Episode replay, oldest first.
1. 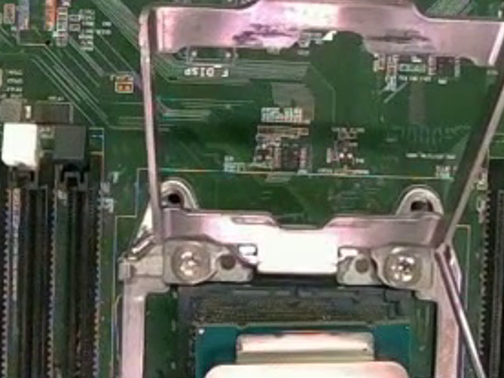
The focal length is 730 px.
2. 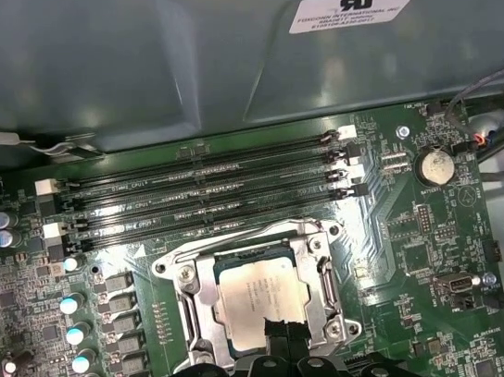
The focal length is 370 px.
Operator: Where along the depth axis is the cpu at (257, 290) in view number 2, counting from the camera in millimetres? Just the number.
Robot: 189
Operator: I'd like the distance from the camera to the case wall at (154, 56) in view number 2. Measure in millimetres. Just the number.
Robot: 104
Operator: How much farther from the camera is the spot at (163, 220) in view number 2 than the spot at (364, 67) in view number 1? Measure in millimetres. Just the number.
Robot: 31
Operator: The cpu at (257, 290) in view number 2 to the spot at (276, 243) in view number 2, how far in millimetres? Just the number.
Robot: 26
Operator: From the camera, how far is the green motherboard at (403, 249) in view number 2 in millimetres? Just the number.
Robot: 208
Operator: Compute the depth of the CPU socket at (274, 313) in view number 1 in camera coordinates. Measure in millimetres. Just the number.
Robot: 158
